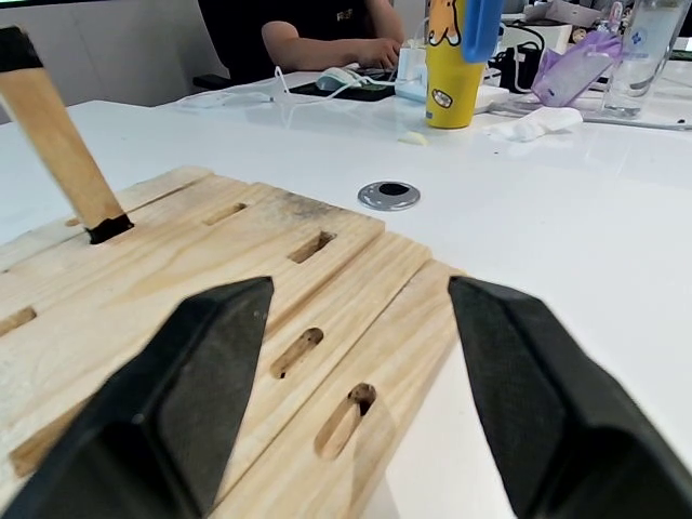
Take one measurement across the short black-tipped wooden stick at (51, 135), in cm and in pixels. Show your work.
True size ≈ 2.4 cm
Opposite edges: (34, 145), (72, 124)
Size in pixels = √((72 − 34)² + (145 − 124)²) = 43 px
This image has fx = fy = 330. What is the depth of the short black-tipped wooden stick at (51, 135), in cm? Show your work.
Depth = focal length × true size ÷ size in pixels = 330 × 2.4 ÷ 43 = 18.4 cm
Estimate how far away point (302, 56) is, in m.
0.919
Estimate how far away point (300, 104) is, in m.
0.631
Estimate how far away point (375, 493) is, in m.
0.118
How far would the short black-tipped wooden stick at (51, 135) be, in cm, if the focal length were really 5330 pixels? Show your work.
Depth = focal length × true size ÷ size in pixels = 5330 × 2.4 ÷ 43 = 297.5 cm
